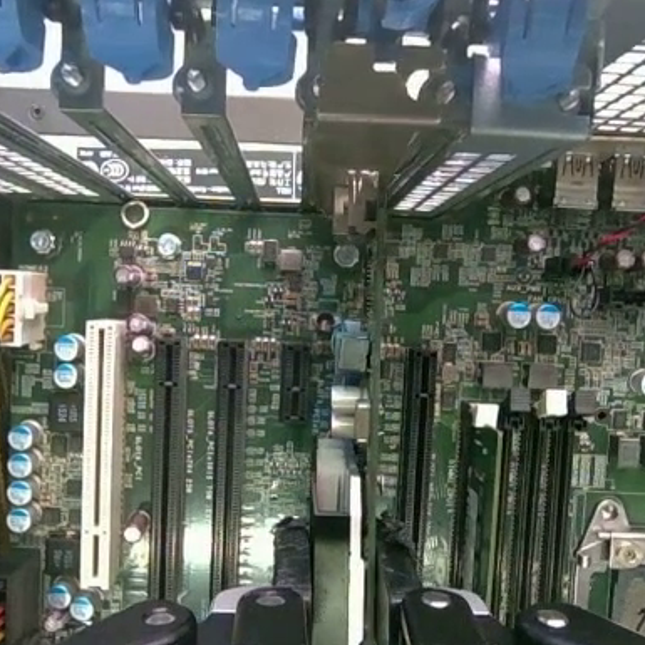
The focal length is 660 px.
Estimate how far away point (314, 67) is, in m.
0.108
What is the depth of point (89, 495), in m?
0.210
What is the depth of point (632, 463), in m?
0.219
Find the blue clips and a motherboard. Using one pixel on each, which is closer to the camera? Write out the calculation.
Blue clips: at (124, 12), depth ≈ 9.3 cm
Motherboard: at (635, 312), depth ≈ 21.8 cm
Compare the depths: 9.3 < 21.8
Closer to the camera: blue clips
